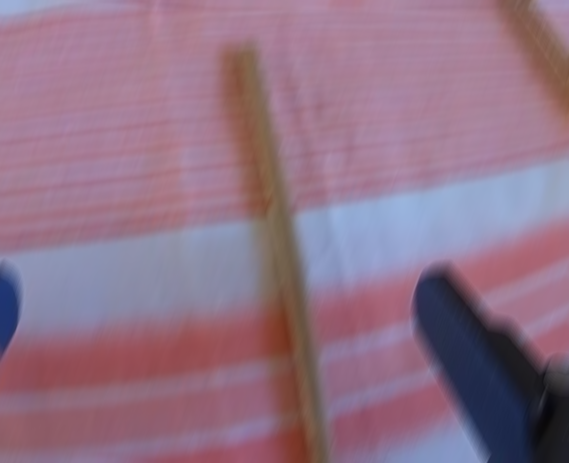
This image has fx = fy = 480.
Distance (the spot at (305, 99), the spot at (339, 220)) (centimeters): 4
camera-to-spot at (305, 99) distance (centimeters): 16
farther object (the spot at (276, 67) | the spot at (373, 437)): spot at (276, 67)
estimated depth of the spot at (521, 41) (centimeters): 20
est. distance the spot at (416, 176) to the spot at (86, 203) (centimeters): 11
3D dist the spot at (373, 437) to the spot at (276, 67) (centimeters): 12
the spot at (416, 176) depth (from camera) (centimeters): 16
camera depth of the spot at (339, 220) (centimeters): 15
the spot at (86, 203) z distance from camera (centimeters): 13
